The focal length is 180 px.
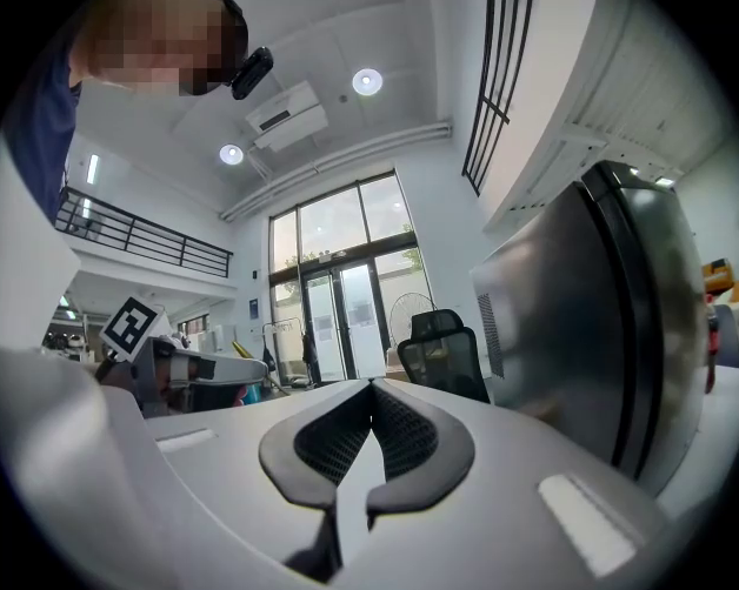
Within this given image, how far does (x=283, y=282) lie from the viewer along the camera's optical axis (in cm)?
388.9

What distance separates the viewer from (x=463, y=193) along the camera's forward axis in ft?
9.229

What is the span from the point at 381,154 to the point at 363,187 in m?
0.872

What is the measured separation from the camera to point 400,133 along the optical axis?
2852mm

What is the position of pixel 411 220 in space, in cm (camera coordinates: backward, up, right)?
(-321.6, 144.2, 80.4)

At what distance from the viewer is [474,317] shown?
2537 millimetres

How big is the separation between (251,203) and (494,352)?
17.977ft

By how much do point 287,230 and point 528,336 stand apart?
4.847 m

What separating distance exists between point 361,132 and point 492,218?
346.4cm

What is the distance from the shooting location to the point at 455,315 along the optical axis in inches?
40.85

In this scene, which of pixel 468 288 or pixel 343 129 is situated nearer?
pixel 468 288

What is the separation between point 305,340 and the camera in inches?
127.07

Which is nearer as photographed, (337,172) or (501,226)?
(501,226)

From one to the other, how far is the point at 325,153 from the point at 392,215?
223.6 centimetres

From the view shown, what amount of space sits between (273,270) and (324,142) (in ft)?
11.095

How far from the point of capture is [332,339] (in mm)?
3430

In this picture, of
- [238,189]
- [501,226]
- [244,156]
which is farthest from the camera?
[238,189]

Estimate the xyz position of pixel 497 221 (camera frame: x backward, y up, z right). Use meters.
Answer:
(-2.388, 1.195, 2.074)

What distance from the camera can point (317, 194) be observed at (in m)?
3.979

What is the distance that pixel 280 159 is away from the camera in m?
3.535

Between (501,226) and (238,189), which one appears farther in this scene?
(238,189)

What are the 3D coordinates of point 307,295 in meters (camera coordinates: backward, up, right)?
(-3.706, -0.014, -1.331)

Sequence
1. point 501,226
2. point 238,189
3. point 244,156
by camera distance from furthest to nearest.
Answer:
point 238,189 → point 244,156 → point 501,226
